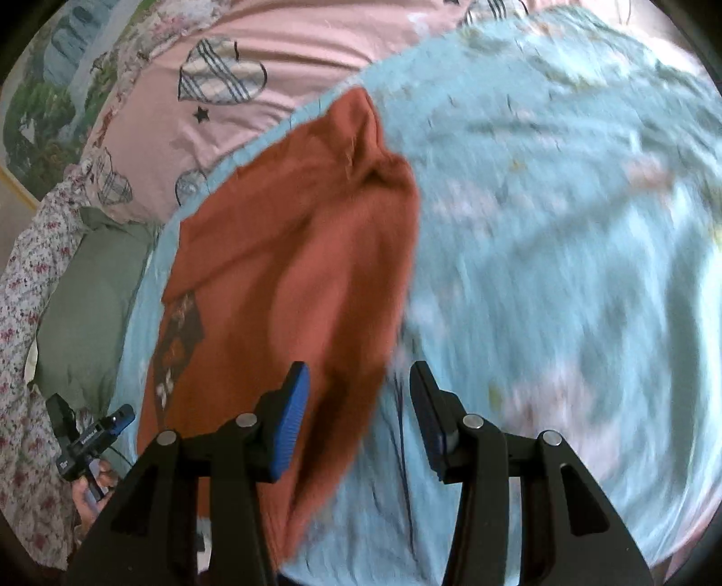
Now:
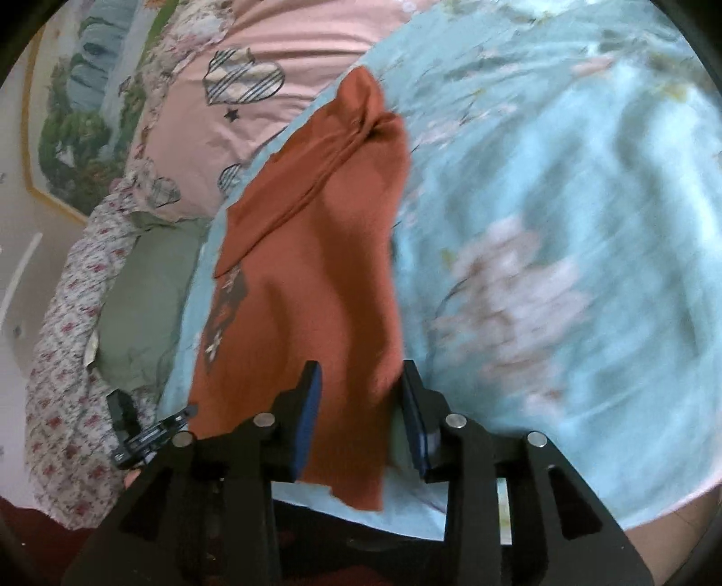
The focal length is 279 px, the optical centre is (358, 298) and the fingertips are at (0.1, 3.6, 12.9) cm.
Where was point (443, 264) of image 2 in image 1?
[488, 401]
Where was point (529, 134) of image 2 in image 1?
[592, 254]
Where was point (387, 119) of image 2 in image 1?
[393, 163]
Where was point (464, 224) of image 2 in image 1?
[515, 356]
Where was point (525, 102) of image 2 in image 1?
[577, 201]
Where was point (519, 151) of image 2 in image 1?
[581, 273]
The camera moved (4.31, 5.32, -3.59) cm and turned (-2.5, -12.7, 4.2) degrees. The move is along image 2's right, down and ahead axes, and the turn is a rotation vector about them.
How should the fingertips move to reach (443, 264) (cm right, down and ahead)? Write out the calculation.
Match in image 1: (488, 401)
Lens distortion: too large to triangulate
Depth by eye ≈ 13.1 cm
Right of the camera ≈ 4.2 cm
Down from the camera ≈ -1.7 cm
Offset = (right, down, depth) - fingertips = (4.2, -1.7, 13.1) - (0.1, 3.6, 12.9) = (4.1, -5.3, 0.2) cm
Between the fingers? no
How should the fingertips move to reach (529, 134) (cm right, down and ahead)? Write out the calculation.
Match in image 1: (592, 254)
Lens distortion: too large to triangulate
Depth by eye ≈ 11.4 cm
Right of the camera ≈ 9.6 cm
Down from the camera ≈ -9.2 cm
Offset = (right, down, depth) - fingertips = (9.6, -9.2, 11.4) - (0.1, 3.6, 12.9) = (9.5, -12.8, -1.5) cm
Between the fingers? no
